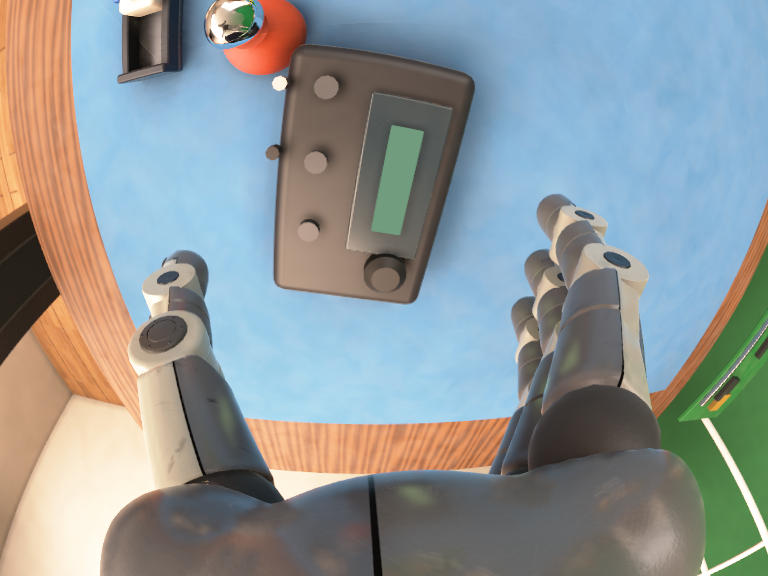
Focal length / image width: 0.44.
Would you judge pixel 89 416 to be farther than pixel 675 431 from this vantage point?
Yes

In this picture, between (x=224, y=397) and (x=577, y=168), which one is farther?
(x=577, y=168)

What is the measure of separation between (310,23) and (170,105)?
0.457ft

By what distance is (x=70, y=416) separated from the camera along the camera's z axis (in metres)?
1.496

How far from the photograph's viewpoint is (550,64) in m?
0.221

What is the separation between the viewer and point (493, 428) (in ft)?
1.745

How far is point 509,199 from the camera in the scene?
0.294 m

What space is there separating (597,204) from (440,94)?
0.215m

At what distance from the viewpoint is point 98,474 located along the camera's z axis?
125.3 centimetres

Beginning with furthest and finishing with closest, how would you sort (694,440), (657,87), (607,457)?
(694,440), (657,87), (607,457)

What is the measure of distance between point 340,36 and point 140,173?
8.79 inches

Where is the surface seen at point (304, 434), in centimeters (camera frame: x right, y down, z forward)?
(-13.1, 24.2, 51.1)

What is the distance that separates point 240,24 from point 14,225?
719 mm

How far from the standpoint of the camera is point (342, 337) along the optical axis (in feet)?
1.245

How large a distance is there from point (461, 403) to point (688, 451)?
1834 millimetres

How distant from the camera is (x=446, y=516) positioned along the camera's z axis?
0.027 meters

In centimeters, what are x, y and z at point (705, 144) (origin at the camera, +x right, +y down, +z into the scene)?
(38.9, -17.4, 24.8)

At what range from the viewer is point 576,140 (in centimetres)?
26.0

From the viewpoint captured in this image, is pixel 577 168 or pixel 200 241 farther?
pixel 200 241

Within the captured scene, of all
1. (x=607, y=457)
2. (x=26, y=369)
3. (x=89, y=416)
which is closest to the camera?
(x=607, y=457)

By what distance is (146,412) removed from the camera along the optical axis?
70mm

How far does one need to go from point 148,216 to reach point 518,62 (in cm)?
37.5

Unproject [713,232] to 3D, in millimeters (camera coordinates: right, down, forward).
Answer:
(477, -80, 317)
